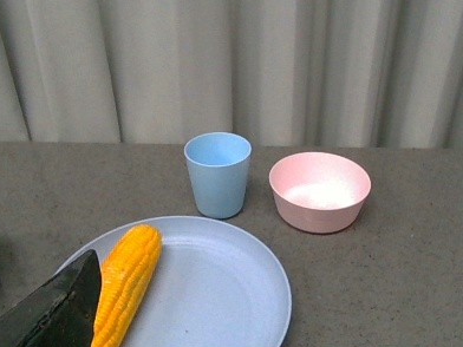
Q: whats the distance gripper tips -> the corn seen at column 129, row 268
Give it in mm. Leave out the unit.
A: 351
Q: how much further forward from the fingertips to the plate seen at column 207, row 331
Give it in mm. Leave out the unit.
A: 207
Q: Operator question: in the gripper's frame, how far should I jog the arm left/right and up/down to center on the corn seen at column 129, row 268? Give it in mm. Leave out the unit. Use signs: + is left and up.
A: (114, -230)
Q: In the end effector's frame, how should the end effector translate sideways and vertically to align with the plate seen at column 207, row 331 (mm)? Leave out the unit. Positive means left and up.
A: (43, -273)
